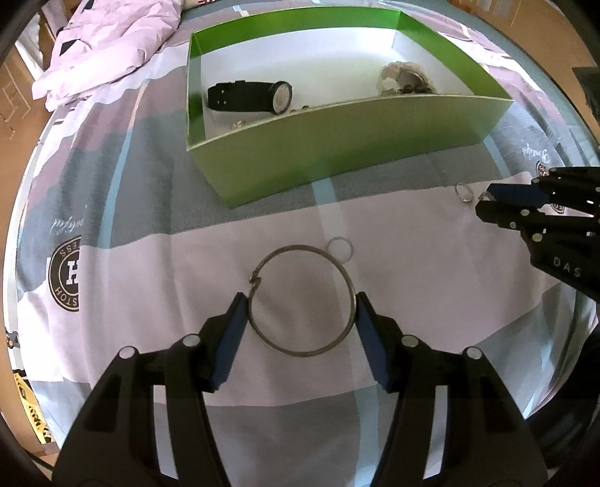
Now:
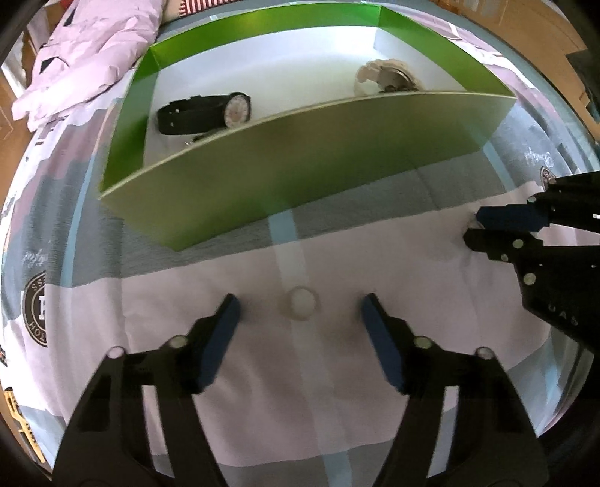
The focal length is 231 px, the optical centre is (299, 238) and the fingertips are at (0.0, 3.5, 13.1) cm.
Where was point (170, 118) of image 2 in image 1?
[223, 97]
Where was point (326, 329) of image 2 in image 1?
[360, 272]
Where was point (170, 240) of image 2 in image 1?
[228, 197]
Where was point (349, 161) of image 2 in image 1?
[376, 143]
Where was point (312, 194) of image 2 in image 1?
[347, 168]
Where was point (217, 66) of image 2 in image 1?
[255, 55]
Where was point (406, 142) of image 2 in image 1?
[418, 132]
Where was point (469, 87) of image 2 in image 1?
[474, 90]
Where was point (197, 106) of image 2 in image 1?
[243, 90]
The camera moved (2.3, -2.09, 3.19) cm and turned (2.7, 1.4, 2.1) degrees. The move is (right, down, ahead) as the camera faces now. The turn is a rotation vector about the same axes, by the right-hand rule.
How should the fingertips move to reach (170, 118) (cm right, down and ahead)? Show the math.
Match in image 1: (223, 97)
Lens distortion: too large to triangulate
Depth ≈ 13.5 cm
Right of the camera ≈ -9.7 cm
Down from the camera ≈ -9.0 cm
From the fingertips = (right, down, depth) − fingertips = (-9.7, -9.0, 13.5) − (0.0, 3.5, 13.1) = (-9.7, -12.5, 0.4) cm
Would closing now pinch that exact spot? no
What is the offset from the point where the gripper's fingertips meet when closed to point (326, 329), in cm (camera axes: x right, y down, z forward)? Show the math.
Match in image 1: (360, 272)
Lens distortion: too large to triangulate
Depth ≈ 11.7 cm
Right of the camera ≈ 1.4 cm
Down from the camera ≈ 4.9 cm
From the fingertips = (right, down, depth) − fingertips = (1.4, 4.9, 11.7) − (0.0, 3.5, 13.1) = (1.4, 1.4, -1.4) cm
Would closing now pinch that exact spot? yes
